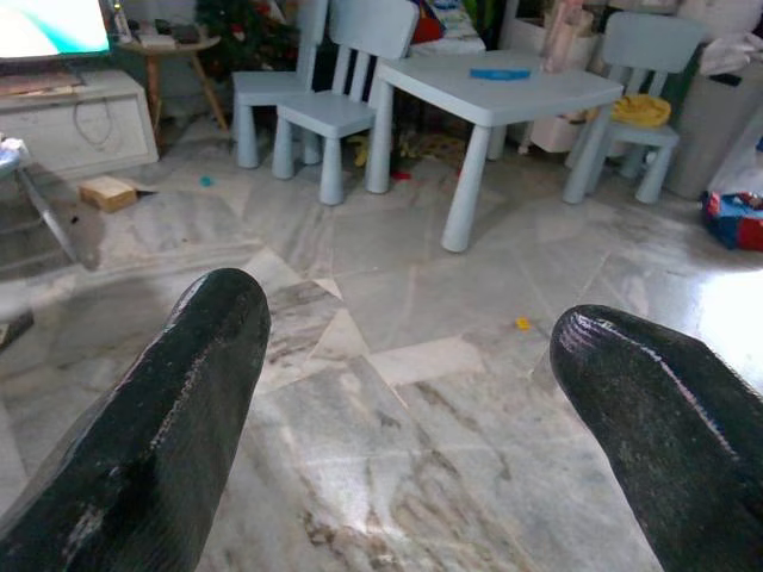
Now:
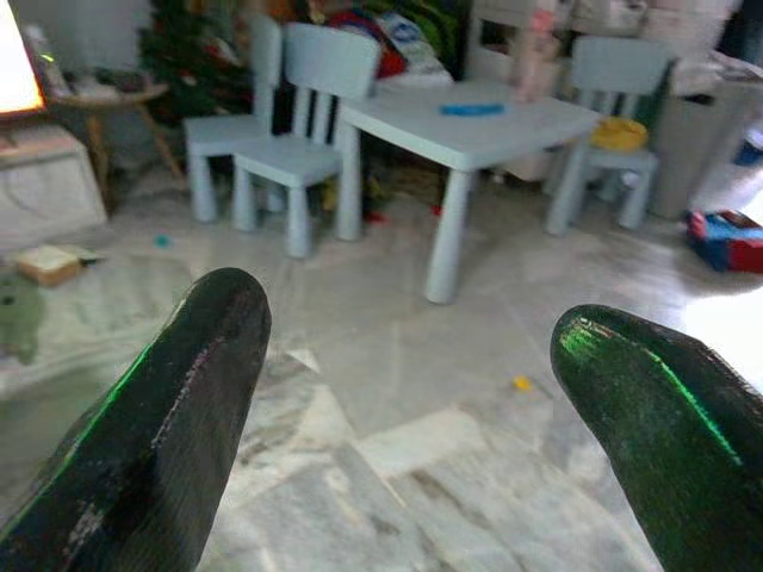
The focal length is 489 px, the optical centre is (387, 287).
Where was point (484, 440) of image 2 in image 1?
[482, 365]
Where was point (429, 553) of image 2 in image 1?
[425, 444]
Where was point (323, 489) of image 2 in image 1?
[338, 388]
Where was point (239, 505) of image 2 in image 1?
[265, 392]
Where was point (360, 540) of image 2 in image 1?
[366, 428]
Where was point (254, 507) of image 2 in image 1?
[278, 395]
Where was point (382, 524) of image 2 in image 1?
[386, 419]
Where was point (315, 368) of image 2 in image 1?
[337, 295]
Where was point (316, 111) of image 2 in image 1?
[355, 70]
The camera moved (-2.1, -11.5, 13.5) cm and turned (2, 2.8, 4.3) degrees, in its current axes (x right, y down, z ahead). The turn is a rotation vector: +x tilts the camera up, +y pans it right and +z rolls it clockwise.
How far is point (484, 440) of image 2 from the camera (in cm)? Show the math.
Match in image 1: (482, 365)
Lens distortion: small
With the camera's turn undone = (482, 365) rotated by (-2, -2.8, -4.3) degrees = (464, 375)
Disparity in y = 375 - 440 = -65 px
Pixels from centre = 375 - 287 = 88 px
Depth = (focal length × move down - pixels from centre × move ahead) / disparity = (489 × (-11.5) - 88 × 13.5) / (-65) = (-5623.5 - 1188) / (-65) = -6811.5 / (-65) = 104.8 cm
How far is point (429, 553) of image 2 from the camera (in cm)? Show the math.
Match in image 1: (425, 444)
Lens distortion: small
With the camera's turn undone = (425, 444) rotated by (-2, -2.8, -4.3) degrees = (414, 460)
Disparity in y = 460 - 553 = -93 px
Pixels from centre = 460 - 287 = 173 px
Depth = (focal length × move down - pixels from centre × move ahead) / disparity = (489 × (-11.5) - 173 × 13.5) / (-93) = (-5623.5 - 2335.5) / (-93) = -7959 / (-93) = 85.6 cm
